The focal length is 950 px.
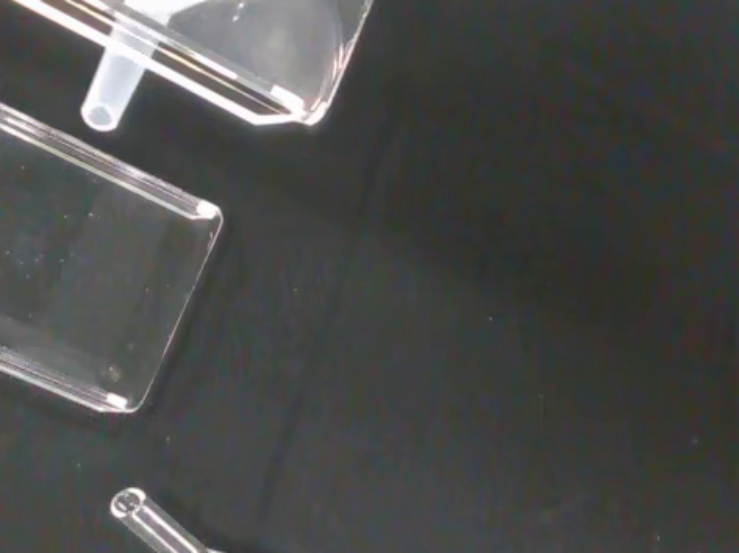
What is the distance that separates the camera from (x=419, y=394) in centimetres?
40.8

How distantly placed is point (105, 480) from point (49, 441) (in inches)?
0.95

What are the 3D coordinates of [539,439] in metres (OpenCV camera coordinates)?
(0.075, 0.072, 0.423)

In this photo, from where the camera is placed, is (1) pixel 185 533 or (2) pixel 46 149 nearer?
(1) pixel 185 533

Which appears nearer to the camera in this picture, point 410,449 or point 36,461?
point 36,461

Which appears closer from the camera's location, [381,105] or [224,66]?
[224,66]

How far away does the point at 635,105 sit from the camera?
1.785 ft

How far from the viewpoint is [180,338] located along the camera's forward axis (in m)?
0.37

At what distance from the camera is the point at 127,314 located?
368 mm

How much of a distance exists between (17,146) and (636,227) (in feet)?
1.01

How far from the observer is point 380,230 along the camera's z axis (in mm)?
435

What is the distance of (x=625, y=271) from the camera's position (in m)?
0.49

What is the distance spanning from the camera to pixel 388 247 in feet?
1.42

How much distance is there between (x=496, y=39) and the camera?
1.703ft

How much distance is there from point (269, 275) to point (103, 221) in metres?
0.07

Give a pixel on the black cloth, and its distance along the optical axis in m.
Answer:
(608, 288), 0.478 m

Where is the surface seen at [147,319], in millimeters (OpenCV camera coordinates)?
(-86, 17, 371)

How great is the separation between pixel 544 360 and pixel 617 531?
0.266 ft
